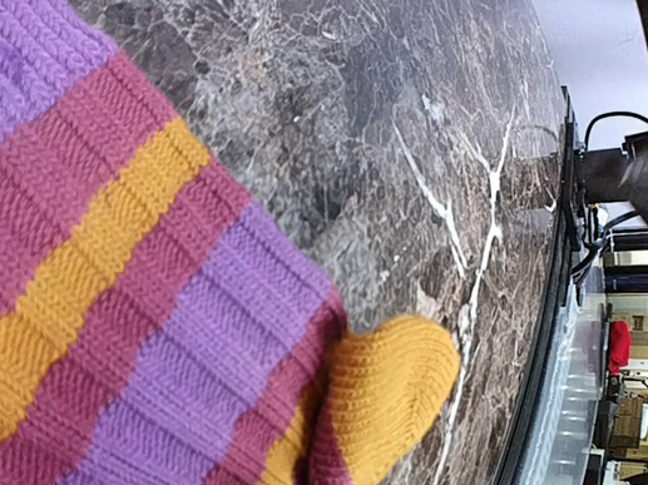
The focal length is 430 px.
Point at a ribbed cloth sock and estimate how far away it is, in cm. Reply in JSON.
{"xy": [390, 375], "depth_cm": 8.2}
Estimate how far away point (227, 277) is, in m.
0.069
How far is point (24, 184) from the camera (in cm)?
4.4
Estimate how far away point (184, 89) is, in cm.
7.5
